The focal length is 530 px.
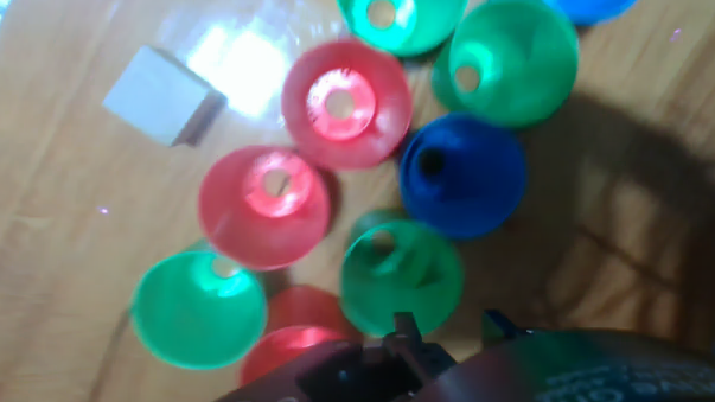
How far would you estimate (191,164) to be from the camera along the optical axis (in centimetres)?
40.0

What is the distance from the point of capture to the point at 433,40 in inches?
12.92

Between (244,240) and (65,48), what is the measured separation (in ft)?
0.619

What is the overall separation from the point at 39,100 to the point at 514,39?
334 millimetres

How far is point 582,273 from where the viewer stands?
439mm

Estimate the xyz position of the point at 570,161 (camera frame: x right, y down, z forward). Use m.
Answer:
(0.167, -0.031, 0.422)

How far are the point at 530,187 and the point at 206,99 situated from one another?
252 mm

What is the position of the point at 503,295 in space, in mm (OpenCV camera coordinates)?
(119, 77, 437)

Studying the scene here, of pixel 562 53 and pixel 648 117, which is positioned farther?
pixel 648 117

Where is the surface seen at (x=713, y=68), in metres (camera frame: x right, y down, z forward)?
(0.277, -0.103, 0.417)

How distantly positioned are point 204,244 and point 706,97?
1.302 ft

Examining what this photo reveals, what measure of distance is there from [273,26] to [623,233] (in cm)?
31.8

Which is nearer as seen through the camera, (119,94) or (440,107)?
(119,94)

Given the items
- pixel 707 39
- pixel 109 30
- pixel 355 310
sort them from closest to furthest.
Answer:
pixel 355 310 → pixel 109 30 → pixel 707 39

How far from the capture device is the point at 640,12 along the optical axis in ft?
1.329

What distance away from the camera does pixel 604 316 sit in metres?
0.448

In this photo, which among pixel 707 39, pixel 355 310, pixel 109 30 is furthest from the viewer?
pixel 707 39

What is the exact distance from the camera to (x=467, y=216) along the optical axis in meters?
0.356

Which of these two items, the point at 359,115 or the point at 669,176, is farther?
the point at 669,176

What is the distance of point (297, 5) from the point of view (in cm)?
38.5

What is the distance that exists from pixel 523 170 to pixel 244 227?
0.614 feet

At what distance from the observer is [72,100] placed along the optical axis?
385 millimetres

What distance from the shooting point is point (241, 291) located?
1.370 feet
